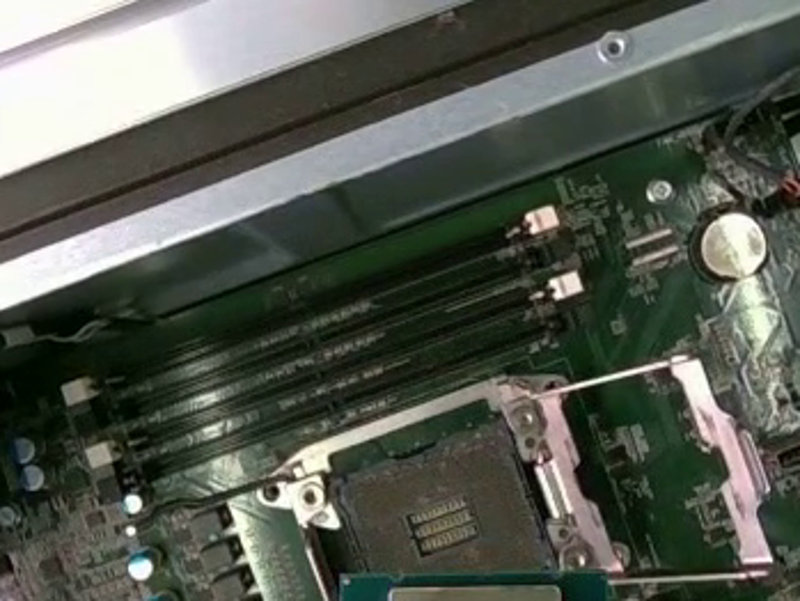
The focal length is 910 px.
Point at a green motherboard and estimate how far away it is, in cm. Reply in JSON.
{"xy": [157, 430], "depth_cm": 28.4}
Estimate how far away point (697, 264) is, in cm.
28.1
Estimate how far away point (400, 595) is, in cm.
15.0
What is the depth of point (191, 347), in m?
0.284
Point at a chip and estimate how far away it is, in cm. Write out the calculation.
Position in the image: (448, 508)
Endpoints: (356, 546), (528, 492)
Size in the image = √((528 - 356)² + (546 - 492)²) = 180 px
Physical size ≈ 5.6 cm
Distance = focal length · physical size / size in the image = 910 · 5.6 / 180 = 28.3 cm
